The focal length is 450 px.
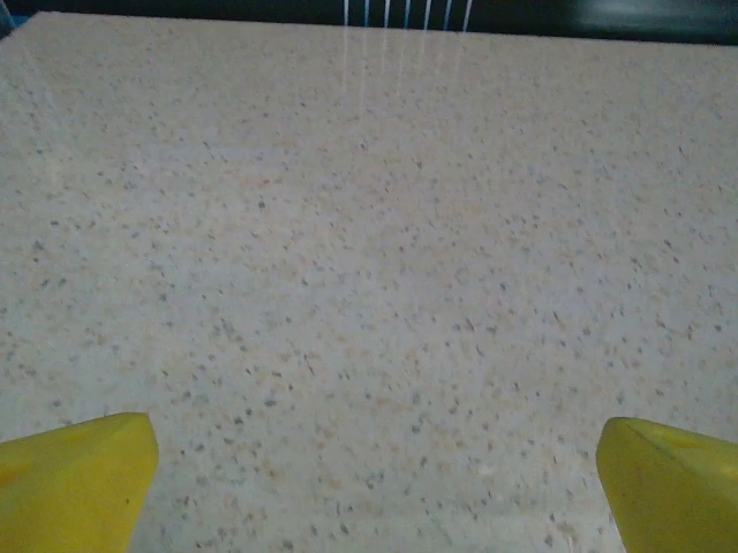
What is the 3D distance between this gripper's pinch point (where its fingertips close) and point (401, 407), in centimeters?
7.3

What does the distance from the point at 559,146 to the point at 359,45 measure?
7.52 inches

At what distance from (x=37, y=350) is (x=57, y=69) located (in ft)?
0.814

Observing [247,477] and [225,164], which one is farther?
[225,164]

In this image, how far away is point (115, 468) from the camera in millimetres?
81

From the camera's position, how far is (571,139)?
0.958 ft

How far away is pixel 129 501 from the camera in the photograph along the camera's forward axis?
0.281ft

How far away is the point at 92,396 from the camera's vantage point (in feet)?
0.526

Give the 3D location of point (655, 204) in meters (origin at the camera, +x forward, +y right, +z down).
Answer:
(0.252, 0.163, -0.041)

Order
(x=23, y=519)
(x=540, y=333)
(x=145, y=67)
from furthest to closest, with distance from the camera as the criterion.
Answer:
(x=145, y=67)
(x=540, y=333)
(x=23, y=519)

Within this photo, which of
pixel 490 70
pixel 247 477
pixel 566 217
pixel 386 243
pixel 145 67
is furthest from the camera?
pixel 490 70

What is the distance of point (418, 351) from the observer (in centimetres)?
18.0

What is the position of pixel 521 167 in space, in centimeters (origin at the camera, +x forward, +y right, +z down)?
(26.8, 9.2, -6.5)

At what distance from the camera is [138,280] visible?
0.645 ft

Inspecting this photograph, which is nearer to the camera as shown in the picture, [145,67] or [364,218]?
[364,218]

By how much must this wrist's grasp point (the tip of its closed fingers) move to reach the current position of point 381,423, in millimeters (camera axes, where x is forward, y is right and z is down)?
(67, 3, 18)

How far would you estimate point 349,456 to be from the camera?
0.497 feet

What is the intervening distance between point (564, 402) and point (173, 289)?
0.545 feet

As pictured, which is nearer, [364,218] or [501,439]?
[501,439]

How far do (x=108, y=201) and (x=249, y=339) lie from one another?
0.388ft

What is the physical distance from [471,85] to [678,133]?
0.482 ft

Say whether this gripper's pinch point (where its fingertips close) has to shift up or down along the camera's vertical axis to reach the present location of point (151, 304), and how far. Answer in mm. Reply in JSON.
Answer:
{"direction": "up", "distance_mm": 22}

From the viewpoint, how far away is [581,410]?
16.7 cm

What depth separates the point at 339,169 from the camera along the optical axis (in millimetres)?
257

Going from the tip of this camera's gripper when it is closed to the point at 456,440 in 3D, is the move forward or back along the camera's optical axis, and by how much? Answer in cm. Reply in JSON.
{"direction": "forward", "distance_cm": 6.4}

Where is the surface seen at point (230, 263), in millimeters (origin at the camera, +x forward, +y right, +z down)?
(206, -64, -6)

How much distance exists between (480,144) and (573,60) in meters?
0.171
